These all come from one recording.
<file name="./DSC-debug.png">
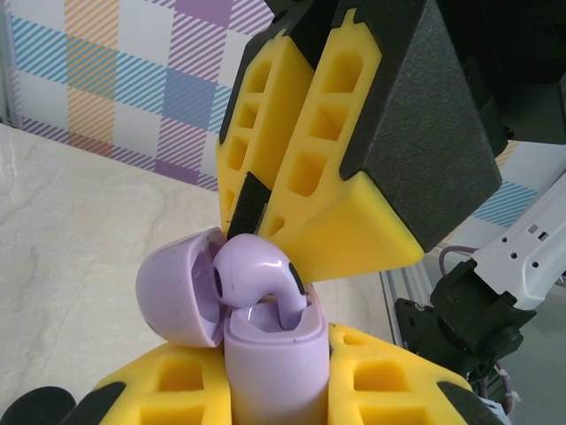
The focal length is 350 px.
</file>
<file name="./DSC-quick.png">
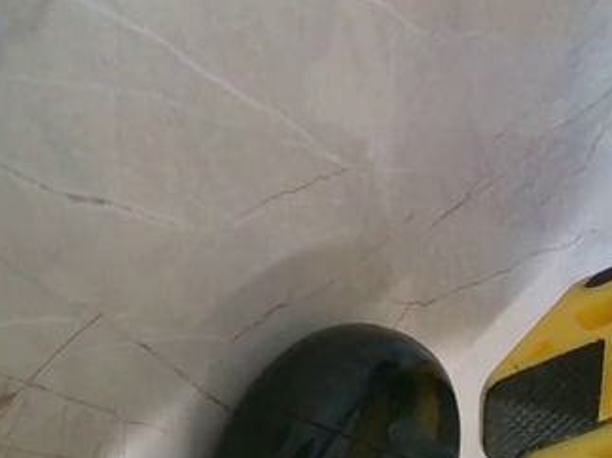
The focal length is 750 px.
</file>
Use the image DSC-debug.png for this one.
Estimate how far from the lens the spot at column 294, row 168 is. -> ~8.0 cm
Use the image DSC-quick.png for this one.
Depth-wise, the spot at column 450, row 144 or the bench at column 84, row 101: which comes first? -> The bench at column 84, row 101
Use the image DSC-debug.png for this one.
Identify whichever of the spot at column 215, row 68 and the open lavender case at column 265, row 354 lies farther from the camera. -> The spot at column 215, row 68
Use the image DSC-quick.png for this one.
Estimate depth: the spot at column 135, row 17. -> ~8.3 cm
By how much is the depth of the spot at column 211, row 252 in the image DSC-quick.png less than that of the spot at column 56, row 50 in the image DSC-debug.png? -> 49.6 cm
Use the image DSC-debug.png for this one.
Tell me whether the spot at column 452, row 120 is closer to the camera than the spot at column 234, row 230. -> Yes
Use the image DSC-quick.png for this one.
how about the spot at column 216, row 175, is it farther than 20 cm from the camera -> No
